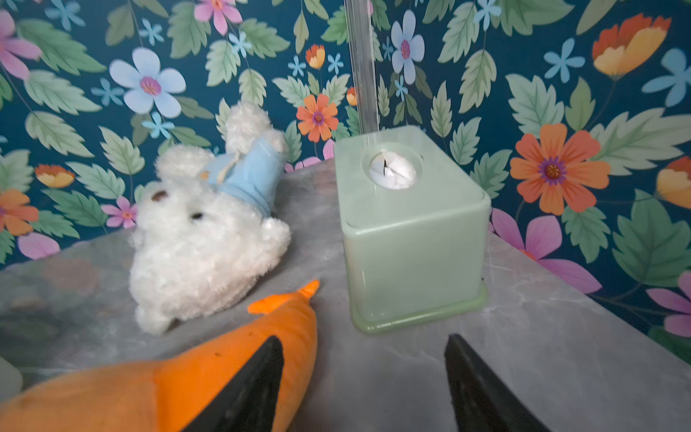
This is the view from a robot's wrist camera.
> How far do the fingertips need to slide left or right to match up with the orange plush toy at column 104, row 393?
Looks like 11.5 centimetres to the left.
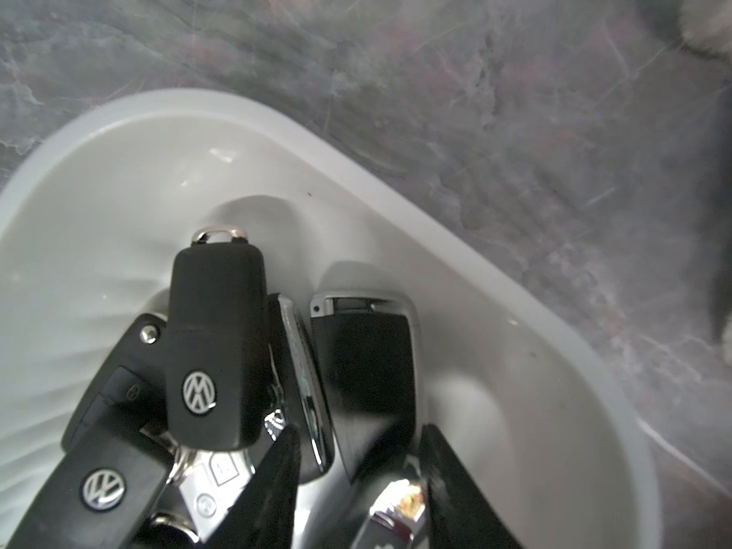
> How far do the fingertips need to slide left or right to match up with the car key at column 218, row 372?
Looks like 4.3 centimetres to the left.
